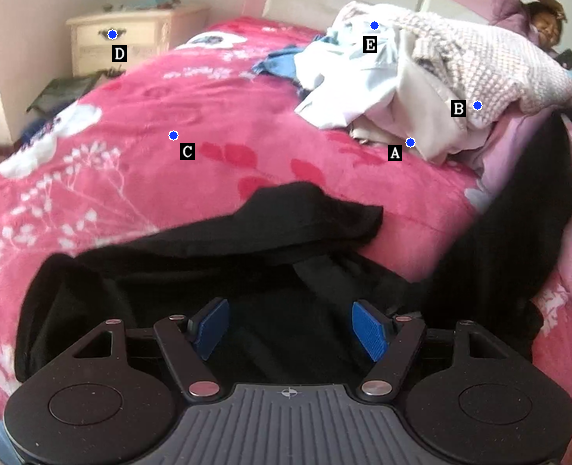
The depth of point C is 33.7 cm.
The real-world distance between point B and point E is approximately 22.0 cm.
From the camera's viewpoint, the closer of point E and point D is point E.
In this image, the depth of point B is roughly 37.2 cm.
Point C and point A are 37.0 cm apart.
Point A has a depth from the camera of 44.5 cm.
